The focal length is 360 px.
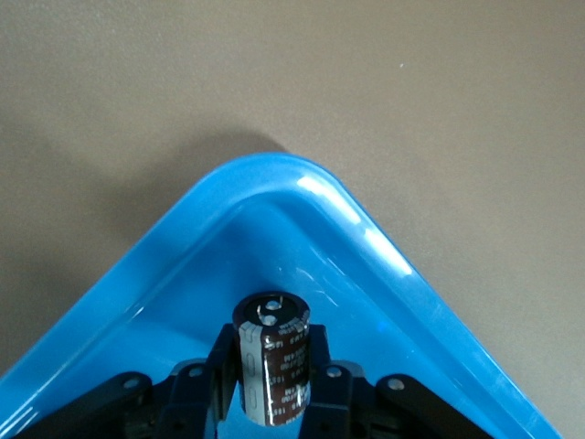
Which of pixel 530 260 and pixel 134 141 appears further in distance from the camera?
pixel 530 260

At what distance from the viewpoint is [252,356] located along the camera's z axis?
5.04 inches

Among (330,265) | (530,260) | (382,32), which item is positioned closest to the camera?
(382,32)

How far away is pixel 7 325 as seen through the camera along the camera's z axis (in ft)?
0.474

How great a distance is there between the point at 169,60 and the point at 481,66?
0.136 m

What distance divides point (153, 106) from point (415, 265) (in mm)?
142

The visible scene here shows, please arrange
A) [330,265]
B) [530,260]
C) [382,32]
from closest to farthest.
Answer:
1. [382,32]
2. [330,265]
3. [530,260]

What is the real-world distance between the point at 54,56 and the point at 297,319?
127 mm

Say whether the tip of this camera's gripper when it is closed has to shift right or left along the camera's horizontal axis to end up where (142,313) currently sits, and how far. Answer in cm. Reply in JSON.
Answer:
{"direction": "left", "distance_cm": 5.6}

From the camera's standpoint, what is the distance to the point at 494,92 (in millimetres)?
166

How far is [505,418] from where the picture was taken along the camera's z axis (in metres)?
0.197

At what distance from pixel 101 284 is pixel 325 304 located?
10.0cm

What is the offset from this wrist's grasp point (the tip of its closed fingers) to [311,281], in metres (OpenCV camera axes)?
(0.018, -0.035, 0.005)

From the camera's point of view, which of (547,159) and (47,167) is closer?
(47,167)

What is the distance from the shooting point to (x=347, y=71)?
14.8 cm

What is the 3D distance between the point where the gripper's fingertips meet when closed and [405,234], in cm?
8.7

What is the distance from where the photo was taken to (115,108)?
0.431 feet

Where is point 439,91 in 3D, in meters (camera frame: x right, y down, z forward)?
(0.065, -0.060, 0.159)

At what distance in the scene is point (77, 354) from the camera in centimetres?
12.1

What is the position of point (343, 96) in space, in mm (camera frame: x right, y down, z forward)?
(20, -54, 150)

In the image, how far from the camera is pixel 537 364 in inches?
8.88

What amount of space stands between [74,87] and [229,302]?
104 mm

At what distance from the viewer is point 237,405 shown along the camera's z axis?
0.178 meters

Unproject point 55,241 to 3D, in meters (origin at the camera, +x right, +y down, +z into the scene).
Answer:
(-0.095, 0.007, 0.140)

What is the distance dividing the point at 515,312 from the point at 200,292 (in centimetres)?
18.2

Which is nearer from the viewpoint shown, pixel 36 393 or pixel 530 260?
pixel 36 393

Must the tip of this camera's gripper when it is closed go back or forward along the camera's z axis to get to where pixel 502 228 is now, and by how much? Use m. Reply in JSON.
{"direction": "forward", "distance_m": 0.025}
